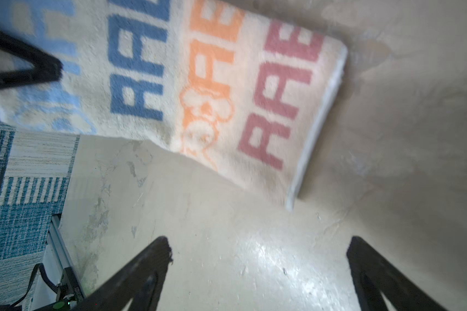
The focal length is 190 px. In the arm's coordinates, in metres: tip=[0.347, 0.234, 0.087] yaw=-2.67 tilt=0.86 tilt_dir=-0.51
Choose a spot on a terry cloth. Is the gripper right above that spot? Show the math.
Terry cloth: at (189, 74)
Where the gripper would land: (303, 225)
Error right in the picture ~ -0.076 m
Error up in the picture ~ 0.122 m
Picture right, in the arm's axes = (cos(yaw), sin(yaw)) = (cos(-2.67), sin(-2.67)) = (-0.891, -0.454)
Picture up, in the arm's axes = (-sin(yaw), cos(yaw)) = (0.454, -0.891)
Move = error right * picture right + error up * picture up = -0.076 * (-0.891, -0.454) + 0.122 * (0.454, -0.891) = (0.123, -0.074) m
New position = tip + move = (0.347, 0.234) + (0.123, -0.074) = (0.470, 0.160) m
Distance to move = sqrt(0.123**2 + (-0.074)**2) = 0.144 m
Lined up (within 0.02 m)? 0.144 >= 0.02, so no
